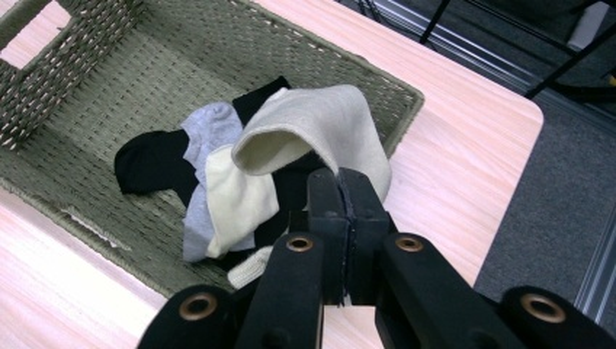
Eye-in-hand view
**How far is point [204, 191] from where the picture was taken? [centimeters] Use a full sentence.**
From the lens, point [204, 191] is about 34.8 centimeters away.

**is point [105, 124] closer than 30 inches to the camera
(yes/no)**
Yes

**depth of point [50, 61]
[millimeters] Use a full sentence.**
From the viewpoint of this photo, point [50, 61] is 353 millimeters away.

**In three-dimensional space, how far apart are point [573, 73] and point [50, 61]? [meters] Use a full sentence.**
Point [50, 61] lies at a distance from point [573, 73] of about 1.515 meters.

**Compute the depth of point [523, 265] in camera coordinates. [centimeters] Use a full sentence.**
Point [523, 265] is at a depth of 98.9 centimeters.

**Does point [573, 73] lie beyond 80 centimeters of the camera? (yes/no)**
Yes

